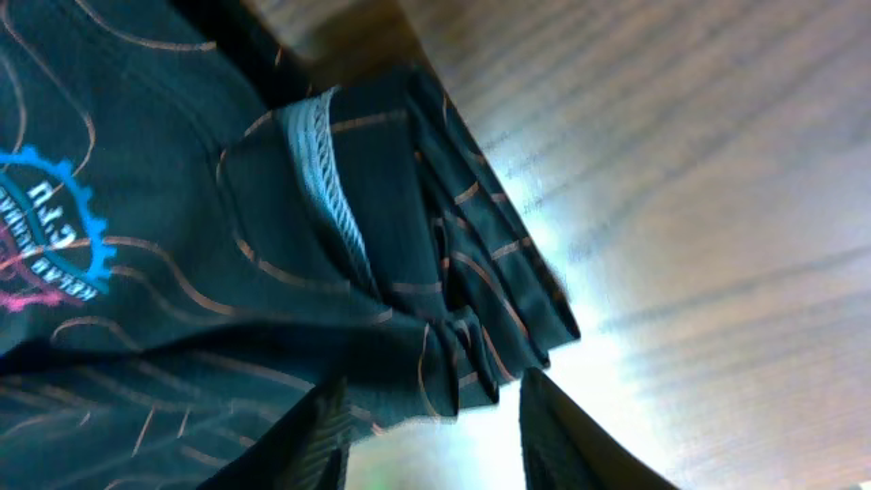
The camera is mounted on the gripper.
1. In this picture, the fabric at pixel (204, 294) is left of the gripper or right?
left
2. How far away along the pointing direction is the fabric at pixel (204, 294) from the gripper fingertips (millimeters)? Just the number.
36
